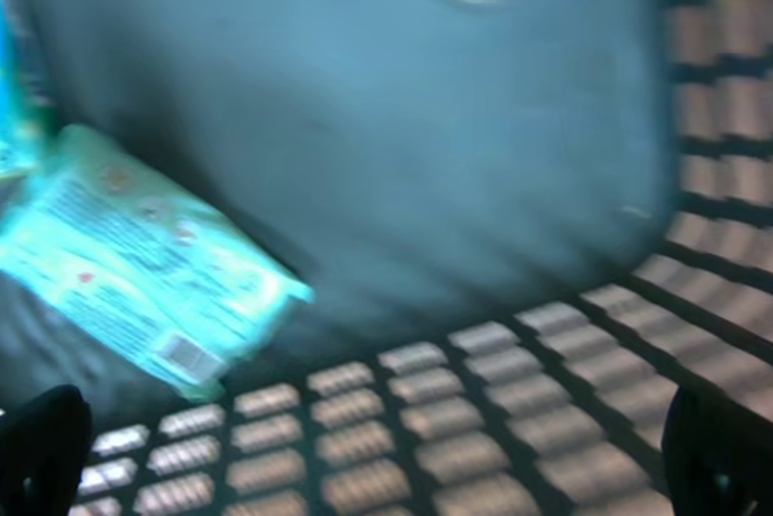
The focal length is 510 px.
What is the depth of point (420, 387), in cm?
22.4
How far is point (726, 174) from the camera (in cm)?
23.8
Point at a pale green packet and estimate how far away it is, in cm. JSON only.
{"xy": [130, 255], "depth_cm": 22.1}
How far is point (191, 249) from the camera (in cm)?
22.9
